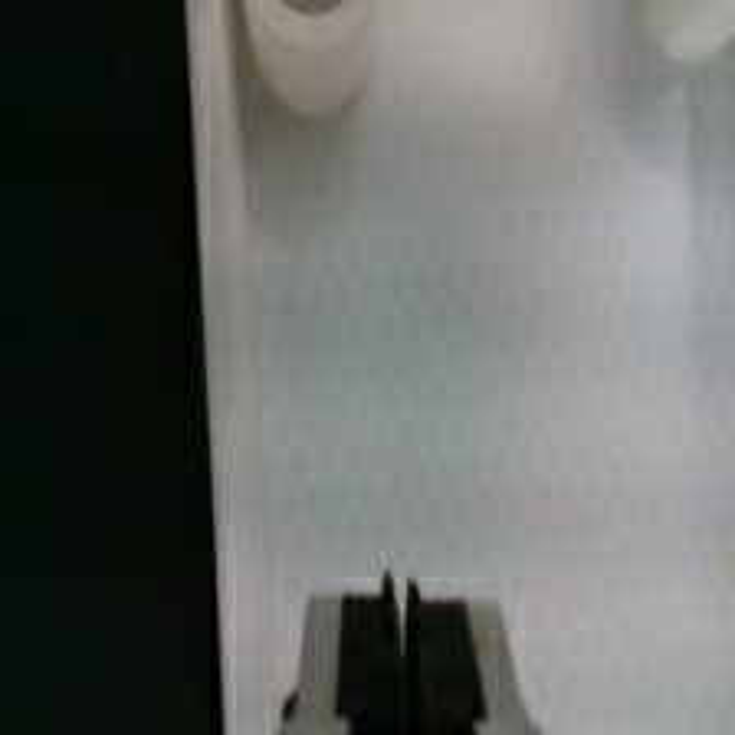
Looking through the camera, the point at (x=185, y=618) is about 13.6 cm away.
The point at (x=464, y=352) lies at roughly 14.3 cm from the camera.
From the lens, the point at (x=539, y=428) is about 14.4 cm away.
